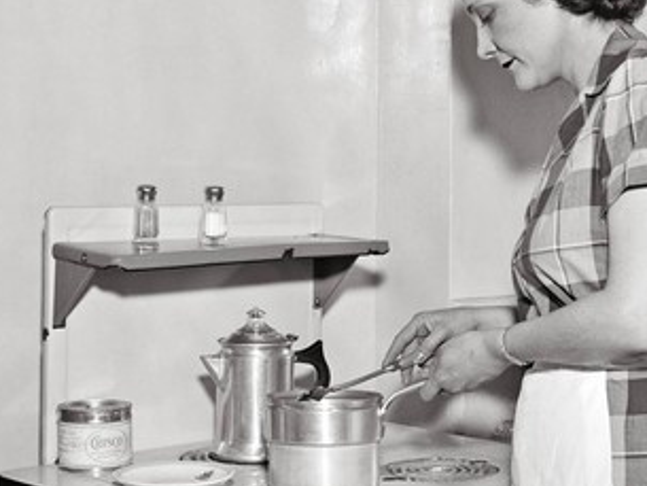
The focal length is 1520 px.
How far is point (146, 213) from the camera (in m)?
2.729
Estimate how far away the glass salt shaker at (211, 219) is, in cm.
277.5
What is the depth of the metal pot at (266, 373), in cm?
266.4
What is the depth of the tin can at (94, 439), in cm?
255.1
